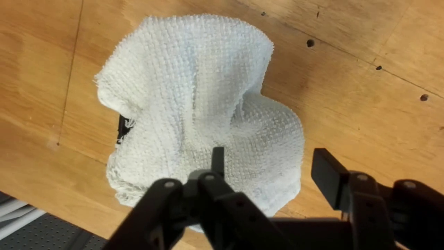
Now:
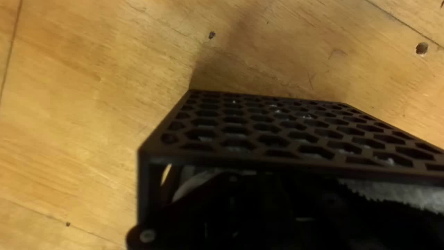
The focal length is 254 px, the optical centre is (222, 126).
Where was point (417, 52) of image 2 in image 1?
[308, 45]
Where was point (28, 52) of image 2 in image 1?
[82, 60]
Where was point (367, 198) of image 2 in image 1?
on the gripper
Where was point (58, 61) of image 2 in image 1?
[98, 64]
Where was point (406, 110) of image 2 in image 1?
[308, 83]
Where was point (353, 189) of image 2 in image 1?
on the gripper
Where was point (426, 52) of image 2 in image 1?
[314, 46]
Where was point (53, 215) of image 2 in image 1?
[98, 159]
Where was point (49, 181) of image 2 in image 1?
[95, 137]
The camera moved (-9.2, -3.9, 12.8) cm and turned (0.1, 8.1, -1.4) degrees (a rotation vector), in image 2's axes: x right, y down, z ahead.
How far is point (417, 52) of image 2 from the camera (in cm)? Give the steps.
Same point in image 1: (308, 45)
Lens distortion: small
With the camera's turn undone = (308, 45) rotated by (-0.1, -8.1, 1.4) degrees = (271, 50)
Parallax in x = 271 - 417 = -146 px
Pixels from centre = 271 - 222 = 49 px
Depth = (focal length * move right - pixels from centre * move ahead) / parallax = (254 * (-9.2) - 49 * 12.8) / (-146) = (-2336.8 - 627.2) / (-146) = -2964 / (-146) = 20.3 cm
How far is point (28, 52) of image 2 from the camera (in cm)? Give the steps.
Same point in image 1: (82, 60)
Lens distortion: small
With the camera's turn undone = (82, 60) rotated by (-0.1, -8.1, 1.4) degrees = (33, 50)
Parallax in x = 33 - 28 = 5 px, too small to triangulate
Depth ~ 20.7 cm
